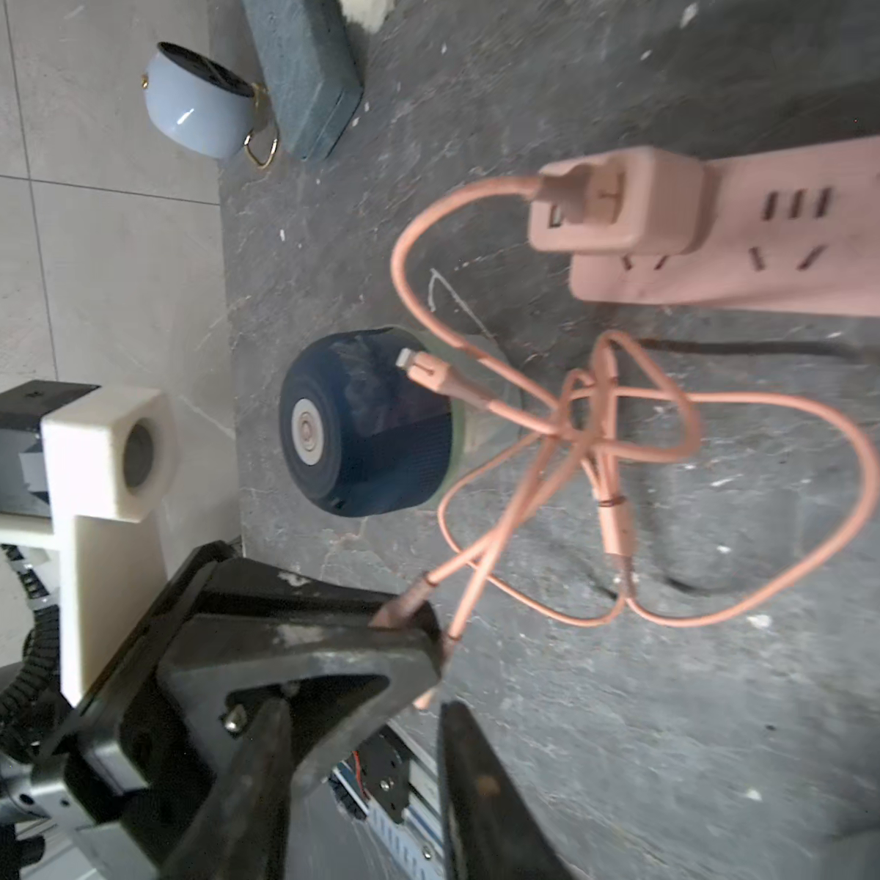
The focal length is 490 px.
From the image, the width of the navy grinder near (367, 422) is estimated at 9.3 cm.
